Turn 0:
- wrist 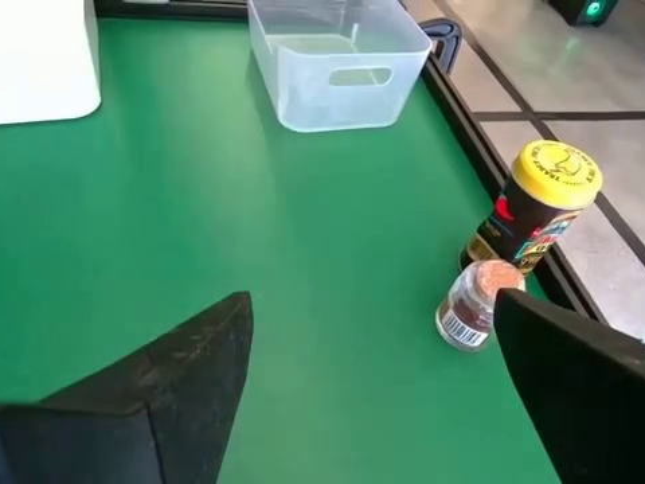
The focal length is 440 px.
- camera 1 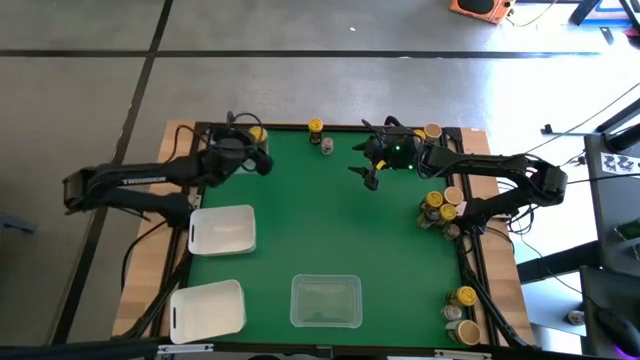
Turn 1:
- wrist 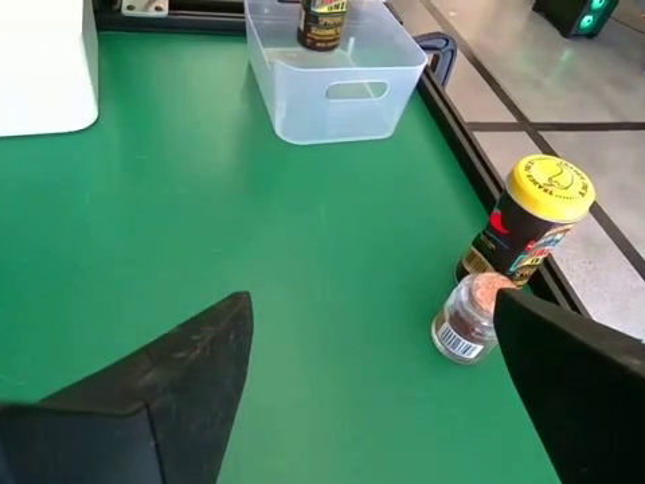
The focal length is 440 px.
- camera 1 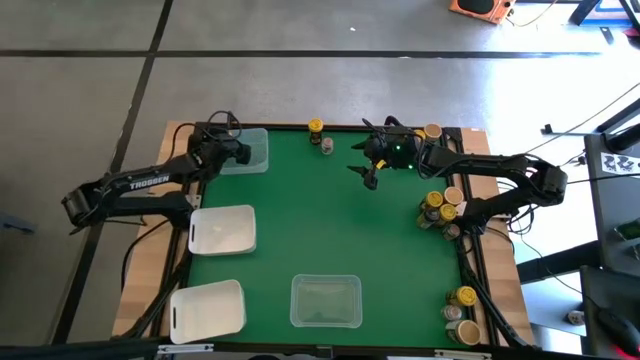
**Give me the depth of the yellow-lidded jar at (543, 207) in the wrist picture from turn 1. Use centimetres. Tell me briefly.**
Close to 24.7 centimetres.

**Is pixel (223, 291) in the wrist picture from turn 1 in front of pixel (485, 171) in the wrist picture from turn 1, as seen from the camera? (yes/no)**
yes

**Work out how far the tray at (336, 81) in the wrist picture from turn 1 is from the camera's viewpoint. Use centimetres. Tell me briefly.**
I'd say 36.4 centimetres.

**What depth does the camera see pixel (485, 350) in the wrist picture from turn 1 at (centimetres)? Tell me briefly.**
27.5 centimetres or so.

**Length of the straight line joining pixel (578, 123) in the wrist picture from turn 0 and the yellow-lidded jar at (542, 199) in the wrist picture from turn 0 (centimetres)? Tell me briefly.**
210.8 centimetres

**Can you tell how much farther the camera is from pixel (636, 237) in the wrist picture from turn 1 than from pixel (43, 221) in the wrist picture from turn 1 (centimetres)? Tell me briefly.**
It's 128.9 centimetres farther away.

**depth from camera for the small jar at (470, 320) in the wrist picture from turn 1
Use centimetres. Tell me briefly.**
I'd estimate 26.1 centimetres.

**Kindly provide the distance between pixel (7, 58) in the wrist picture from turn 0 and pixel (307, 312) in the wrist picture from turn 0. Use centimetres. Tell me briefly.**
Just about 29.0 centimetres.

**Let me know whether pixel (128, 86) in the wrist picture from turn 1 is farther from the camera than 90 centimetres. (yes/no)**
no

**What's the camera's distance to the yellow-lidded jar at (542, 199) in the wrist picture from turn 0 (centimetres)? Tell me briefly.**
24.9 centimetres.

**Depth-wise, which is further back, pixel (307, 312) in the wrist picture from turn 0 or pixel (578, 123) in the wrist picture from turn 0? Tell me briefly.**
Pixel (578, 123) in the wrist picture from turn 0 is further away.

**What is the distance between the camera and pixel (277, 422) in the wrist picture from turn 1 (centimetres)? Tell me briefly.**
Pixel (277, 422) in the wrist picture from turn 1 sits about 25.1 centimetres away.

